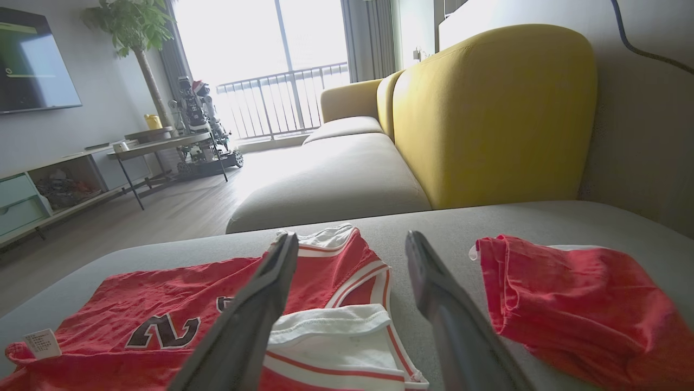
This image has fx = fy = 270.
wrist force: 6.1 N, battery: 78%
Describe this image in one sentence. A gripper's two dark fingers point at red clothing lying on a light grey sofa with yellow backrests, in a bright living room with a balcony window behind.
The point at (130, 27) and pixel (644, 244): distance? It comes to 3.54 m.
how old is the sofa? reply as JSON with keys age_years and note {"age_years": null, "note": "can't tell the sofa's age from a photo"}
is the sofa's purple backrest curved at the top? Curved, but it's yellow, not purple.
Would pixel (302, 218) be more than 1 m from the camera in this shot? nope
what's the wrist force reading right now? 6.1 N
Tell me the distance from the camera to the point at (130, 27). Around 2.39 m.
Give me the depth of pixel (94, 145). Roughly 2.39 m from the viewpoint.
